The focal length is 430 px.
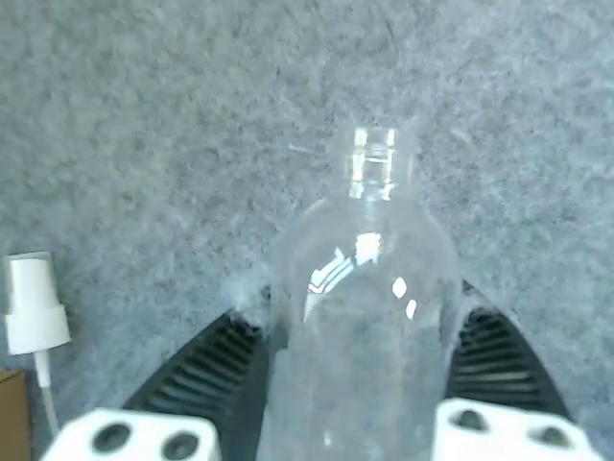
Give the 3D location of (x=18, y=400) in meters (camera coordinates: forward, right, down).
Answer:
(0.191, -0.127, 0.075)

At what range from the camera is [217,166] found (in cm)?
18.4

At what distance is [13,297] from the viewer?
7.06 inches

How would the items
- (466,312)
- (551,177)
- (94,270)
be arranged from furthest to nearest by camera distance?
(94,270), (551,177), (466,312)

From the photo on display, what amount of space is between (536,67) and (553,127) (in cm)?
2.4

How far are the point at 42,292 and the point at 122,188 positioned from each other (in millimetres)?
54

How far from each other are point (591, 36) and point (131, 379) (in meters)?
0.235

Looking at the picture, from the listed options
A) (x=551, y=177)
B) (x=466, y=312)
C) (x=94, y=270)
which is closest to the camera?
(x=466, y=312)

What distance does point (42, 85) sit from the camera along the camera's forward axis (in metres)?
0.190

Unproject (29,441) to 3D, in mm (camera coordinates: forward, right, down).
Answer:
(196, -126, 96)

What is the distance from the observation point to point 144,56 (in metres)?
0.183

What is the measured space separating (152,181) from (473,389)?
0.151m

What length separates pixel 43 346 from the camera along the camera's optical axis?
0.586 ft

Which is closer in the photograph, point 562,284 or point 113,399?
point 562,284

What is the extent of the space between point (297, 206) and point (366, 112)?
47 millimetres

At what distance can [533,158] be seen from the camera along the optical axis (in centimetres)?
17.0

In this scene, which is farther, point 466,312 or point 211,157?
point 211,157

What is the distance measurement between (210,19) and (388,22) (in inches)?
2.84

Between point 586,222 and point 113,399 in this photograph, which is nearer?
point 586,222

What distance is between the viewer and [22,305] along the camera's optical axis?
0.179 metres

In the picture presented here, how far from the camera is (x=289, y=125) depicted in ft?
0.587

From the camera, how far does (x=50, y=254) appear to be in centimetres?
19.3

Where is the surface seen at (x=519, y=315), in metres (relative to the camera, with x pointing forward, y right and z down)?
(0.175, 0.086, 0.034)
